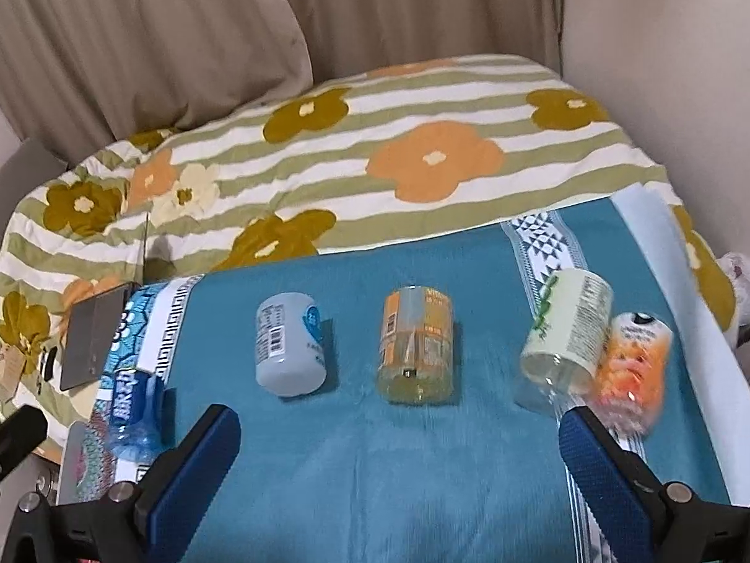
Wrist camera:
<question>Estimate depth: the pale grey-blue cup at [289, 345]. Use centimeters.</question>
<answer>30.1 cm or so.</answer>
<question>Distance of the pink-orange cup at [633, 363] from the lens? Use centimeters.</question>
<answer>About 23.8 cm from the camera.</answer>
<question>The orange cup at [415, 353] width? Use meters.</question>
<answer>Approximately 0.057 m.</answer>
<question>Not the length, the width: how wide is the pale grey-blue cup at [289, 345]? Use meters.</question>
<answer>About 0.057 m, judging by the image.</answer>
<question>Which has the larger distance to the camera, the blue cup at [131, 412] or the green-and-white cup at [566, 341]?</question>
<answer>The blue cup is the farther one.</answer>
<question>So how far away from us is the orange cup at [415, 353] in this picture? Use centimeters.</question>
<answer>About 27.8 cm.</answer>
